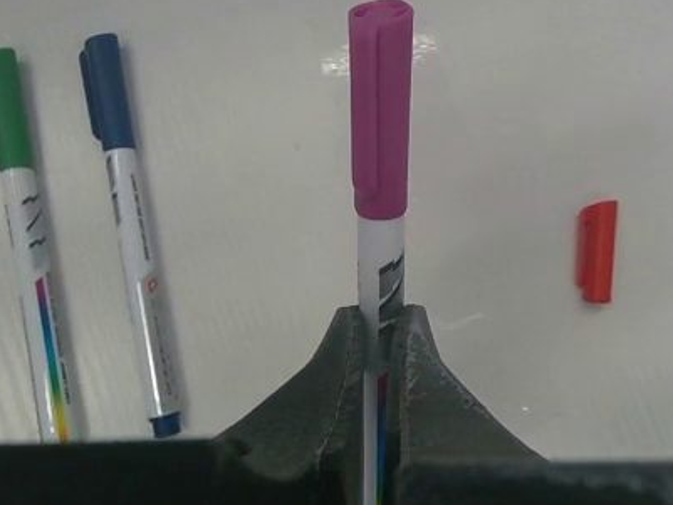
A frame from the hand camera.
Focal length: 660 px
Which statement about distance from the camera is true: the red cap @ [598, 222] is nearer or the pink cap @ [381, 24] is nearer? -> the pink cap is nearer
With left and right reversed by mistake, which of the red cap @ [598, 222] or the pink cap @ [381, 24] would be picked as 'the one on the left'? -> the red cap
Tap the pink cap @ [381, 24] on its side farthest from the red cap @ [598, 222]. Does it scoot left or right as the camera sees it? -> right
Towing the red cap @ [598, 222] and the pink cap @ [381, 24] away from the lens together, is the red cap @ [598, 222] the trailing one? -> no
